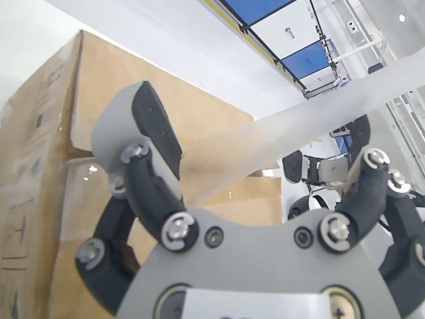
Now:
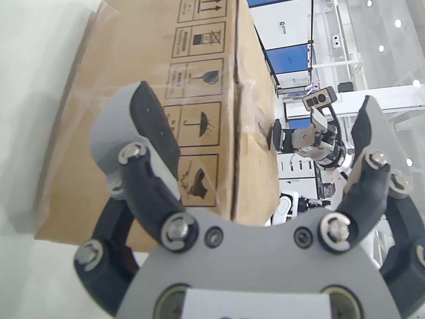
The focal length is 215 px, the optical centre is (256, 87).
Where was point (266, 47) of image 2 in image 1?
[280, 56]
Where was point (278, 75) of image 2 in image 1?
[302, 80]
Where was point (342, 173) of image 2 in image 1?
hidden
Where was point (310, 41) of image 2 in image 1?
[323, 37]
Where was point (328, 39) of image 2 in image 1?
[343, 28]
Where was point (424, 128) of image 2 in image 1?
out of view
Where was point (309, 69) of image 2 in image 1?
[331, 64]
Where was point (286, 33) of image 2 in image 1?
[295, 37]
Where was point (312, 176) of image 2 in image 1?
hidden
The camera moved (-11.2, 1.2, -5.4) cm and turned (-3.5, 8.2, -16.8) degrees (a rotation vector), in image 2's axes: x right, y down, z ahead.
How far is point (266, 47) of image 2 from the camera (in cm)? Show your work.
In image 1: (280, 56)
Lens distortion: small
Corrected for the turn = (280, 56) rotated by (3.5, -8.2, 16.8) degrees = (259, 47)
Parallax in x = 259 - 266 = -7 px, too small to triangulate
Estimated depth ≈ 378.9 cm
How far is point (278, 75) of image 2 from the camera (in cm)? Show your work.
In image 1: (302, 80)
Lens distortion: small
Corrected for the turn = (302, 80) rotated by (3.5, -8.2, 16.8) degrees = (273, 76)
Parallax in x = 273 - 278 = -5 px, too small to triangulate
Estimated depth ≈ 489.9 cm
